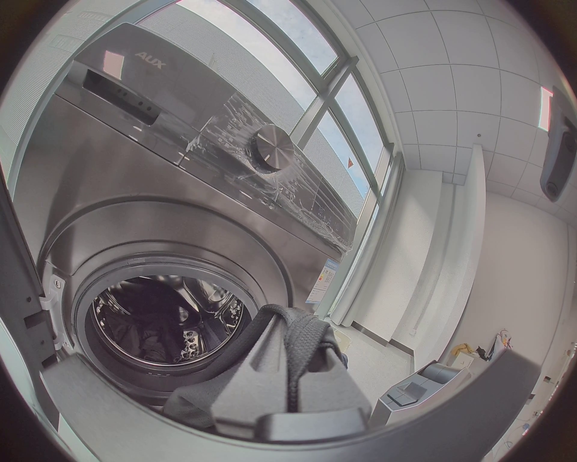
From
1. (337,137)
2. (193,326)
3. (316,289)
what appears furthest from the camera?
(337,137)

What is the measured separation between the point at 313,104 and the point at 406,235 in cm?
211.6

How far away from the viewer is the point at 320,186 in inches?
10.44

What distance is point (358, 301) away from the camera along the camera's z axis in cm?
193.6

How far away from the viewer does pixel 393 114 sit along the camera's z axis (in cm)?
159.4

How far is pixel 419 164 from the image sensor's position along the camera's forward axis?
82.04 inches

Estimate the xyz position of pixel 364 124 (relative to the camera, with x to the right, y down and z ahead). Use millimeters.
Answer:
(980, -1346, 1637)

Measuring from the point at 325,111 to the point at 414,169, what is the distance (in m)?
2.24

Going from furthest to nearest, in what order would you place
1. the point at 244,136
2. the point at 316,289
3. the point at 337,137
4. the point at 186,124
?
the point at 337,137
the point at 316,289
the point at 244,136
the point at 186,124

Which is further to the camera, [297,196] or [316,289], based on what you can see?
[316,289]

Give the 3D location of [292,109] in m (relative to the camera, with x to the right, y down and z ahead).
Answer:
(0.038, -0.975, 1.061)

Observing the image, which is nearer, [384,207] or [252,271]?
[252,271]

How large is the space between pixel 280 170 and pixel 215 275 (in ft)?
0.54

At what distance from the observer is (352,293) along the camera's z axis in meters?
1.89

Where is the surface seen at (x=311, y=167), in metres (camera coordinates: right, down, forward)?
(0.039, -0.104, 0.247)

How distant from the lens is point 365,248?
2010 mm

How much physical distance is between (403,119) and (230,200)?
265.4cm

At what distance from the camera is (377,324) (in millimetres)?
1800

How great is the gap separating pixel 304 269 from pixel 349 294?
6.395 ft

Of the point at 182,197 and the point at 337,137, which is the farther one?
the point at 337,137

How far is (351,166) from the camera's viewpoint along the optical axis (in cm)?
165.9

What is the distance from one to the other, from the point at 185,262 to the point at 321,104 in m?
1.45

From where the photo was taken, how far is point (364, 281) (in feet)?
6.59
